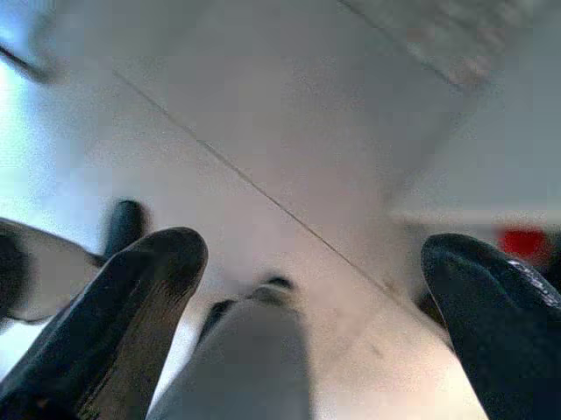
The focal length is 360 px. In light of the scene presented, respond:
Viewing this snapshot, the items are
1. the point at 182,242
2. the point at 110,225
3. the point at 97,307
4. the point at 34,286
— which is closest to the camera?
the point at 97,307

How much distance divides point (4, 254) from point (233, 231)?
0.37 metres

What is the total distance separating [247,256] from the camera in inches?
24.24

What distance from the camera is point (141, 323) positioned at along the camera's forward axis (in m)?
0.07

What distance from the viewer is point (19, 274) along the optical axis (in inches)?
11.00

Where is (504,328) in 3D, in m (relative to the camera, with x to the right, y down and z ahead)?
(0.044, 0.024, 0.068)

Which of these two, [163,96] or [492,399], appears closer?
[492,399]

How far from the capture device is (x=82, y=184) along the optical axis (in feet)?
2.04

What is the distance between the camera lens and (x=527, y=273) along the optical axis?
0.231 feet

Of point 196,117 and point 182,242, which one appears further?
point 196,117

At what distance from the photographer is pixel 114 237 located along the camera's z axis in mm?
595

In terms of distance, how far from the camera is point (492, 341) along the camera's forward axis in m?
0.07

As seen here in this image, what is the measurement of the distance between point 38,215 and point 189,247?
0.67 metres

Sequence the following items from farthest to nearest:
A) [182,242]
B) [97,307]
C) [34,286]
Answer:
[34,286]
[182,242]
[97,307]

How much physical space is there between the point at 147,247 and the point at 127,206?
0.58m

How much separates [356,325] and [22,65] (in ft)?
2.43

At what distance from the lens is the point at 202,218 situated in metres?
0.61

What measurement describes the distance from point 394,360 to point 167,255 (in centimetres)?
64.2

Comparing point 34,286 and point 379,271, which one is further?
point 379,271

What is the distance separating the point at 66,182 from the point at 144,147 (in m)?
0.15

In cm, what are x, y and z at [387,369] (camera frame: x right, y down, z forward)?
(19.2, 29.0, 62.1)

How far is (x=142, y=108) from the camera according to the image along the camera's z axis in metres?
0.61

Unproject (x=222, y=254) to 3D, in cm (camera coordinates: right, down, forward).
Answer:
(-10.0, 8.3, 61.5)
